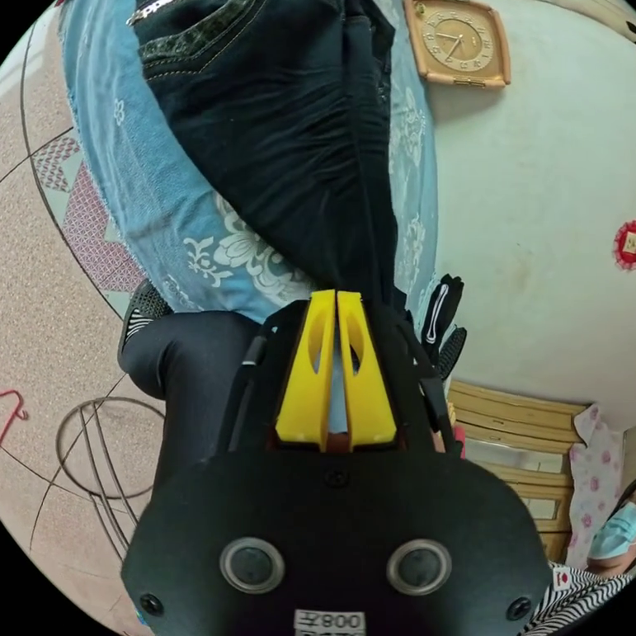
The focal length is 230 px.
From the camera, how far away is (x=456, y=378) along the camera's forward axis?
1982 millimetres

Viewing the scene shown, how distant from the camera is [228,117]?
0.481 feet

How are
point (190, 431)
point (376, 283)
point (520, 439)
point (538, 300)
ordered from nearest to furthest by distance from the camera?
point (190, 431)
point (376, 283)
point (538, 300)
point (520, 439)

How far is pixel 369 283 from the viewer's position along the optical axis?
36.9cm

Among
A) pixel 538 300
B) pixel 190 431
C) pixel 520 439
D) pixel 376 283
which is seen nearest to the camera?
pixel 190 431

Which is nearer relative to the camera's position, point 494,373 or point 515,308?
point 515,308

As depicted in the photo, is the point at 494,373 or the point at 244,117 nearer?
the point at 244,117

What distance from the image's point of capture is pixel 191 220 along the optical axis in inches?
7.76

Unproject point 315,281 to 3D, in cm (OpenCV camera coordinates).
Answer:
(-0.3, -4.7, 29.6)

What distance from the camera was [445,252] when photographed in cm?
122.7

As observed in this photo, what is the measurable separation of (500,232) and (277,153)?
130.6cm

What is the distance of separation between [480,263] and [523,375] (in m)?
1.199

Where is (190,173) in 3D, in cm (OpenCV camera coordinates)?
(-11.9, -12.6, 16.7)

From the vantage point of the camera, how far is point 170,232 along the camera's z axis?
0.699 feet

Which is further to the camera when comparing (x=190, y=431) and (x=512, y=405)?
(x=512, y=405)

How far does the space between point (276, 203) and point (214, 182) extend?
0.216 ft

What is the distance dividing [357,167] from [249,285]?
0.192m

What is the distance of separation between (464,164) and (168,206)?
125.7 cm

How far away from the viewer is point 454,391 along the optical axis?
1.982 metres

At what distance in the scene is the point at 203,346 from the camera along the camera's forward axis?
0.266 metres

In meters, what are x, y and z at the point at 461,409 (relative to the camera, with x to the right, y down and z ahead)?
(1.335, 0.895, 1.844)

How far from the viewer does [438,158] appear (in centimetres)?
88.9

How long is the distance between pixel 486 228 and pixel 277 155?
127.8 cm
